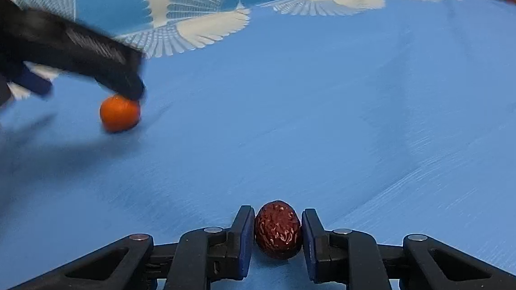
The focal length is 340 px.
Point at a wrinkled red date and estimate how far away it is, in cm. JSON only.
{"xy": [277, 230], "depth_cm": 13.4}
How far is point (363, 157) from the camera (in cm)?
23.4
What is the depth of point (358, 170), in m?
0.222
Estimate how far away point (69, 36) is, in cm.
15.6
